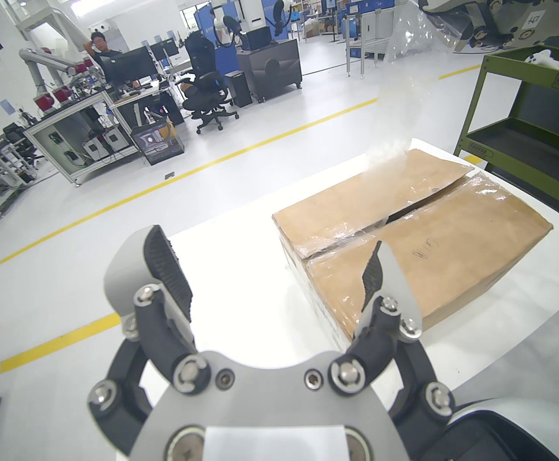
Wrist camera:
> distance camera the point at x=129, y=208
2068 millimetres
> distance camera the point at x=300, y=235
313 millimetres
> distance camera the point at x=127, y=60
2439 millimetres
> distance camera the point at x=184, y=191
2034 millimetres
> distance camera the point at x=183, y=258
565 millimetres
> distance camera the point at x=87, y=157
2738 millimetres
